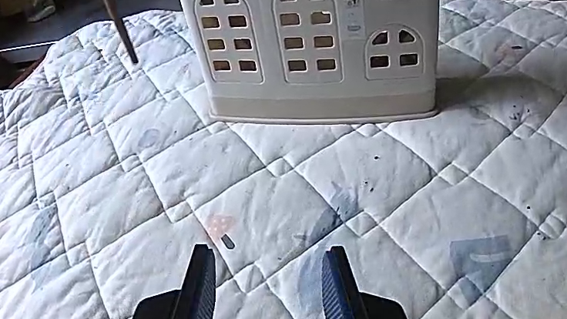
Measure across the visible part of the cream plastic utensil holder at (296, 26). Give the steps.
Actual size ≈ 18.2 cm
Edge pixels: (192, 32), (438, 18)
Size in pixels = sqrt((438 - 192)^2 + (32 - 18)^2) = 246 px
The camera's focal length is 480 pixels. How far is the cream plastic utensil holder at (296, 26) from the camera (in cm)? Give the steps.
Distance = focal length * actual size / size in pixels = 480 * 18.2 / 246 = 35.5 cm
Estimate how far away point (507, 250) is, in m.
0.247
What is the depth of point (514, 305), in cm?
21.8
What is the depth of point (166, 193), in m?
0.338
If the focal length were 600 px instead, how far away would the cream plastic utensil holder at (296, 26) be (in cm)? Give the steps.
Distance = focal length * actual size / size in pixels = 600 * 18.2 / 246 = 44.4 cm
